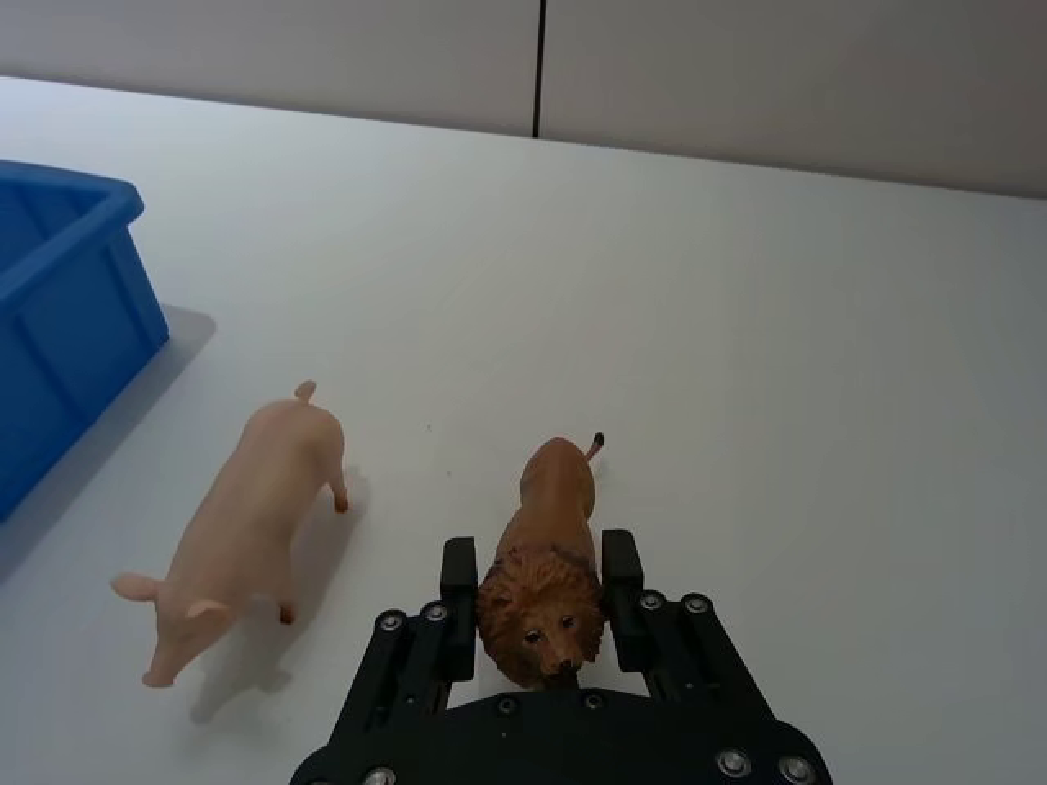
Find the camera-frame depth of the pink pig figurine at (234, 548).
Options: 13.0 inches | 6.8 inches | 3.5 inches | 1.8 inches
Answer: 6.8 inches
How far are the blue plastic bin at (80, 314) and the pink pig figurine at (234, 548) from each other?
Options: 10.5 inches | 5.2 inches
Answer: 5.2 inches
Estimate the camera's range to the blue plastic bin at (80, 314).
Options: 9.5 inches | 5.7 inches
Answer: 9.5 inches
